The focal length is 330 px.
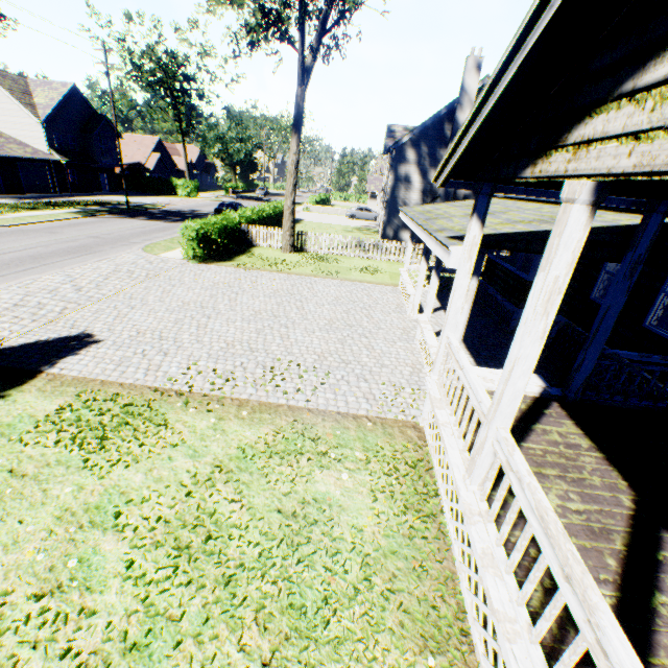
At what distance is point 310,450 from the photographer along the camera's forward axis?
586 centimetres

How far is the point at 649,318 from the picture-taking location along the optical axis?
295 inches

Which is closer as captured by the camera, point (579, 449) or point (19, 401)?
point (579, 449)

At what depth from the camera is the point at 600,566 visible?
342 cm

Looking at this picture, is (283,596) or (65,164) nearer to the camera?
(283,596)

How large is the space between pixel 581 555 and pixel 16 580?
612 cm

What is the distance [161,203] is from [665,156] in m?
44.6

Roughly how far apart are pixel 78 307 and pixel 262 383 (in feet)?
23.5

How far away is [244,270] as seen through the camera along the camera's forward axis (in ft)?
52.3

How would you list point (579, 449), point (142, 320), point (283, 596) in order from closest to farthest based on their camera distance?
point (283, 596)
point (579, 449)
point (142, 320)

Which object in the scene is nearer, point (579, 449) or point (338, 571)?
point (338, 571)

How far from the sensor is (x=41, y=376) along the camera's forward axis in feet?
23.1

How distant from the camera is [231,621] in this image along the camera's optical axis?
346cm

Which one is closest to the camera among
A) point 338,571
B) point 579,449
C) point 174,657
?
point 174,657

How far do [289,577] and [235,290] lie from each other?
10.9 metres

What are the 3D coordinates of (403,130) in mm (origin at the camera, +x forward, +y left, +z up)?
(29391, -6108, 17864)

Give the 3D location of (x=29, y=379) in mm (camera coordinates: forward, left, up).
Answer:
(6906, 6291, -939)

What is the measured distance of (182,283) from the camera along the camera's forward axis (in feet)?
43.9

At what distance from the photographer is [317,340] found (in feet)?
32.2

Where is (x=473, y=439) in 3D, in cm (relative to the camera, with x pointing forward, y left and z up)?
(500, -209, -159)

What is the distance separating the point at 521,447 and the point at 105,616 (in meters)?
5.50

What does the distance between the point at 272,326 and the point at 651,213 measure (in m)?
8.74

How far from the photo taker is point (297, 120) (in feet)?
57.7
